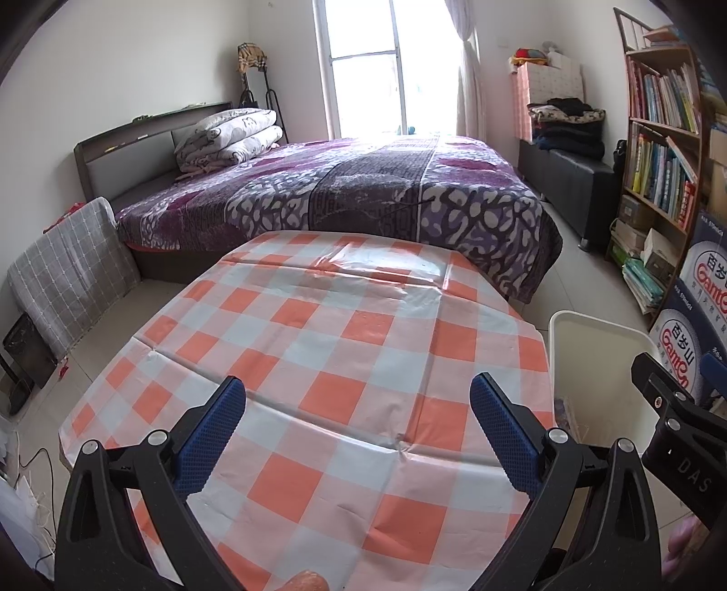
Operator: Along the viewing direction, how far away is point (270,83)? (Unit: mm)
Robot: 2140 mm.
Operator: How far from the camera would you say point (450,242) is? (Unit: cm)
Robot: It's 55.7 cm away.
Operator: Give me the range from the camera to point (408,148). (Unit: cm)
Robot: About 106.1 cm.
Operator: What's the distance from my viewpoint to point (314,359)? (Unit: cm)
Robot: That's 33.3 cm.
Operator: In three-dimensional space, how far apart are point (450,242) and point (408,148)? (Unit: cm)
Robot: About 73.2 cm apart.
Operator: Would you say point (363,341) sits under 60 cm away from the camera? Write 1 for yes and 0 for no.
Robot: 1
